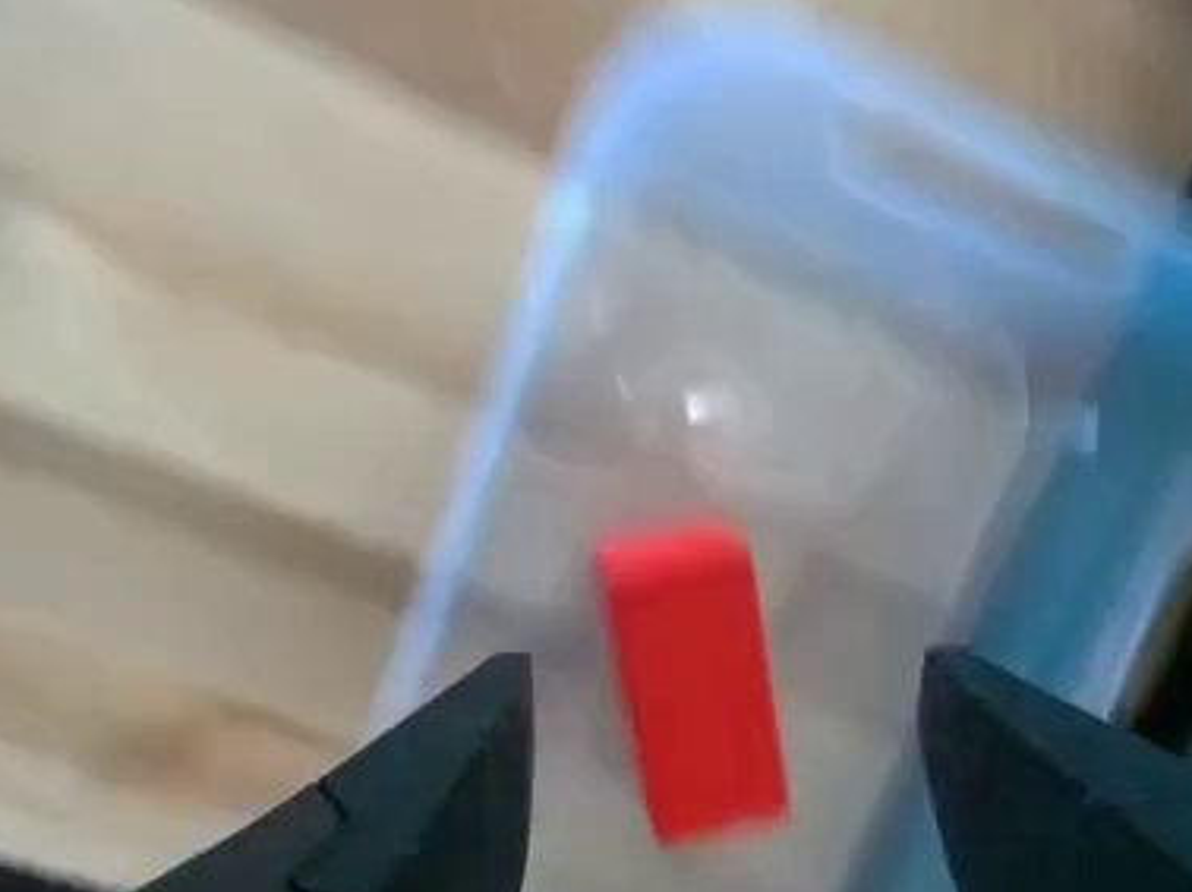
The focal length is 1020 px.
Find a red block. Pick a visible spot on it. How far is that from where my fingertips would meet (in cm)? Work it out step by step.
Where the fingertips would meet: pixel (735, 691), depth ≈ 10.9 cm
Red block: pixel (692, 679), depth ≈ 20.8 cm
Ahead = object depth − fingertip depth = 20.8 − 10.9 = 9.9 cm
Right of the fingertips ≈ 0.1 cm
Down from the fingertips ≈ 1.4 cm
Total distance = √(ahead² + right² + down²) = √(9.9² + 0.1² + 1.4²) = 10.0 cm
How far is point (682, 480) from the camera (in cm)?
23.4
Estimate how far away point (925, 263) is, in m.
0.222
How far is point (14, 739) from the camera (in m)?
0.216
